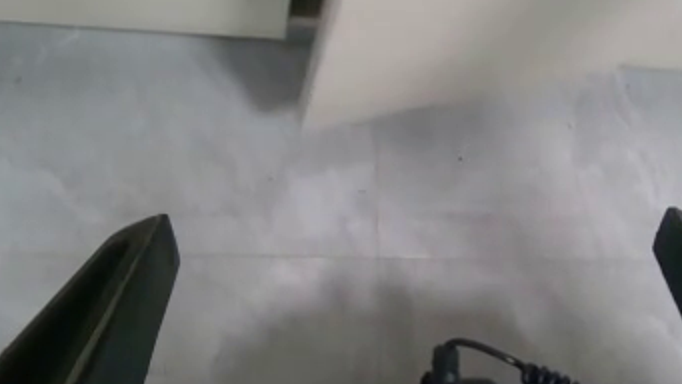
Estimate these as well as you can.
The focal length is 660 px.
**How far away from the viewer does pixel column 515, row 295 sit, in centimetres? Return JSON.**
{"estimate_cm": 82.4}

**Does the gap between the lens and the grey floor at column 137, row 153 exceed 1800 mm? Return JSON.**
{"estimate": false}

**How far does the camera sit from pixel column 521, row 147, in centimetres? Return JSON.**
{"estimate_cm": 87.2}

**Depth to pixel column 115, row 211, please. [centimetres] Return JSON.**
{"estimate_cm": 77.9}

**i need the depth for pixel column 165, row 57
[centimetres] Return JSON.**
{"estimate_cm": 82.5}

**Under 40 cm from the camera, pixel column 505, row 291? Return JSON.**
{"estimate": false}

